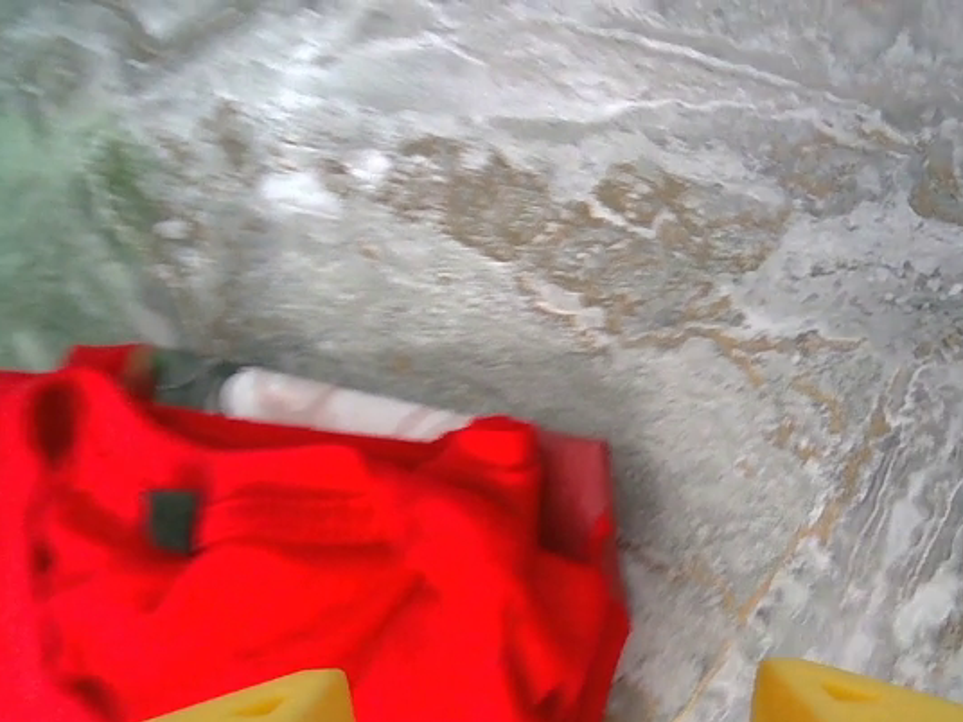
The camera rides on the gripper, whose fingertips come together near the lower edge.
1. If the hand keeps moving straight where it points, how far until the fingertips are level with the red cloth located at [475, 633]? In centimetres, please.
Approx. 4.4 centimetres.
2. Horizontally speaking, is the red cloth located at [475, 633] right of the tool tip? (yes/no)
No.
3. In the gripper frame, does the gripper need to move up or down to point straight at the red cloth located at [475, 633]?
Down.
